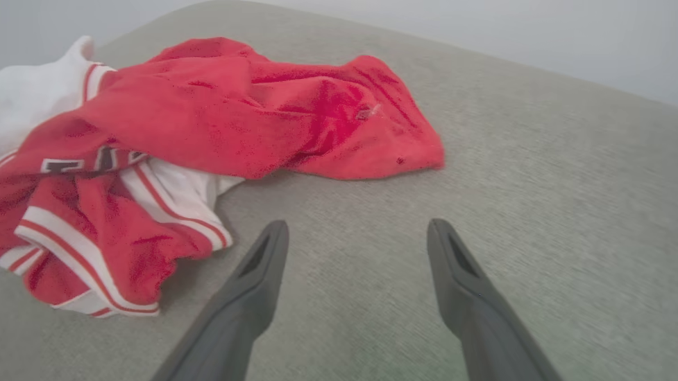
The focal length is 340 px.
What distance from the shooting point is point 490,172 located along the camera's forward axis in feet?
0.686

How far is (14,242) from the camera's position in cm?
18.6

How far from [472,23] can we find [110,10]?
86.0cm

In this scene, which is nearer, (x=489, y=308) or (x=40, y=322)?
(x=489, y=308)

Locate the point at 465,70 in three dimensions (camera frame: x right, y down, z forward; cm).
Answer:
(10.9, -10.3, 28.3)

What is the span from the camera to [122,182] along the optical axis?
194 millimetres

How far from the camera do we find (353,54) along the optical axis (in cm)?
31.9

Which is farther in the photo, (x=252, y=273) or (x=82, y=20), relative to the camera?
(x=82, y=20)

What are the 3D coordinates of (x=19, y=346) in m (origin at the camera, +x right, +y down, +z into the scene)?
(-0.191, 0.093, 0.205)

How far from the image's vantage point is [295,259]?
0.644ft

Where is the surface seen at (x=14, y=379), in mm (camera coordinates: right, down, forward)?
(-185, 108, 195)

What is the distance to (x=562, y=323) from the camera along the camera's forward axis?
0.156 metres

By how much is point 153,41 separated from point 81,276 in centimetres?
33.2

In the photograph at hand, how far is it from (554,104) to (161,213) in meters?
0.275

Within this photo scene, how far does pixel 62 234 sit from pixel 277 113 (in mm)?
126

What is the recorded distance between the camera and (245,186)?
0.761ft

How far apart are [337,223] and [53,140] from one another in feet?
0.520

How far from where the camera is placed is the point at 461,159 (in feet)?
0.716

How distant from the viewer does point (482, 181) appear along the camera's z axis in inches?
8.08

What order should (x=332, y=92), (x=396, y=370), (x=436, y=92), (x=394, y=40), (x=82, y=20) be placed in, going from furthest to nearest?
(x=82, y=20), (x=394, y=40), (x=436, y=92), (x=332, y=92), (x=396, y=370)

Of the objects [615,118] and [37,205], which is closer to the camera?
[37,205]

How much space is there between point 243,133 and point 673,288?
23.4cm

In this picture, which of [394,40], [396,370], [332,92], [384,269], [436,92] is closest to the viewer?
[396,370]
